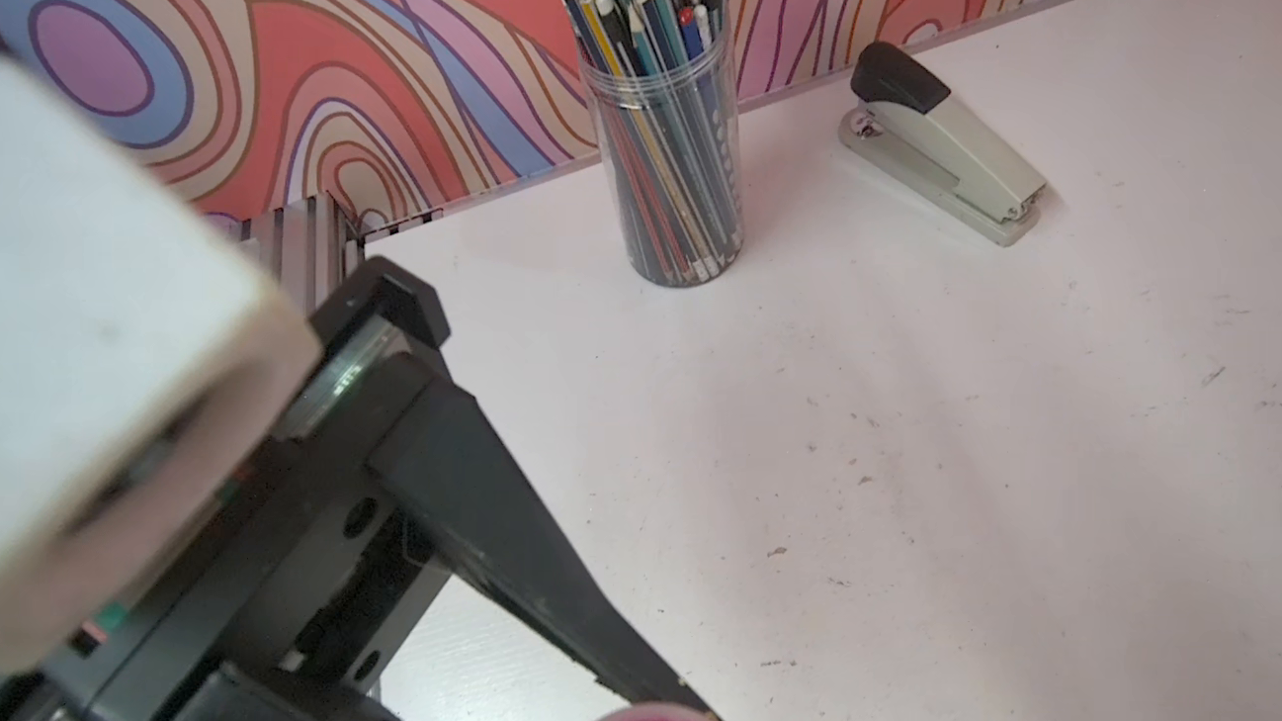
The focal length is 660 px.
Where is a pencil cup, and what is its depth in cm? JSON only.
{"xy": [666, 118], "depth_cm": 35.8}
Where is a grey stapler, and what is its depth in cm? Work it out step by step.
Pixel: (910, 126)
Endpoints: (851, 82), (1036, 208)
Span in pixels = √((1036 - 851)² + (208 - 82)²) = 224 px
Actual span ≈ 14.5 cm
Depth = focal length · actual span / span in pixels = 660 · 14.5 / 224 = 42.7 cm
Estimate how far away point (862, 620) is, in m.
0.345
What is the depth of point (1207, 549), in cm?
33.2
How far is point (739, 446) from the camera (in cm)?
40.1
